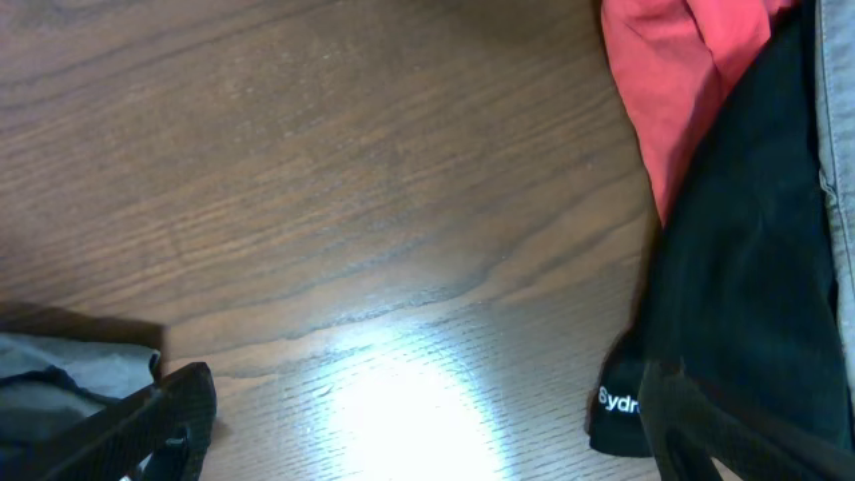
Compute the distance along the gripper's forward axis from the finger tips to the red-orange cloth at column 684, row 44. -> 173 millimetres
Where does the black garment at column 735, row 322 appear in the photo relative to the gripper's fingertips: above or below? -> above
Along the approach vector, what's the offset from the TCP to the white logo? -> 117 millimetres
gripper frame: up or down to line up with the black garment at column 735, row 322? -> down
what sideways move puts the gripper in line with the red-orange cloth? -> right: 134 millimetres
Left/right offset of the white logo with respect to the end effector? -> right: 116 millimetres
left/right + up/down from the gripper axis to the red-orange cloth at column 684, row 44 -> right: 134 millimetres and up: 70 millimetres
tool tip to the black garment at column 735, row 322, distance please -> 220 millimetres
